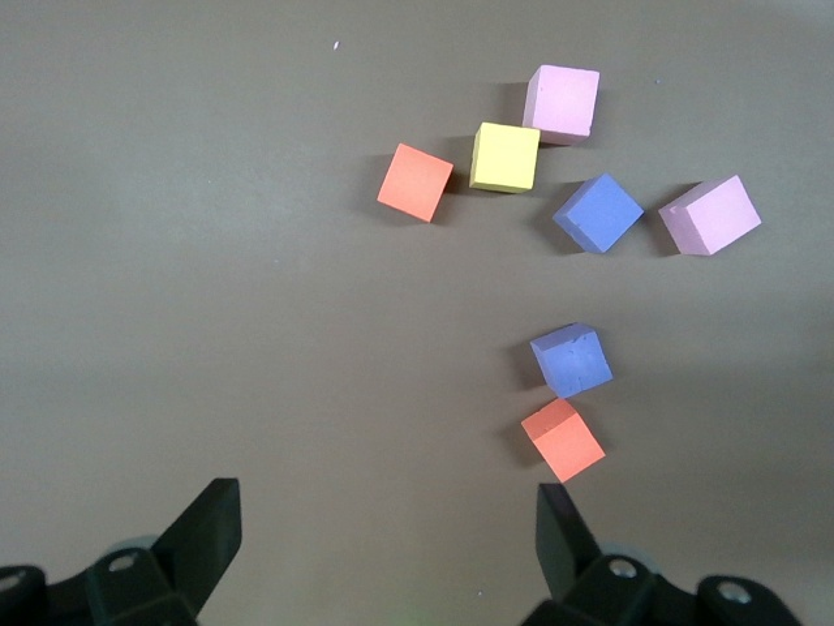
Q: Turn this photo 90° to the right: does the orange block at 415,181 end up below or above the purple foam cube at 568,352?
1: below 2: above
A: 2
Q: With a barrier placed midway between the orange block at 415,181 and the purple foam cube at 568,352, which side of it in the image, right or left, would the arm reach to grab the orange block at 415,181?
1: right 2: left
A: 2
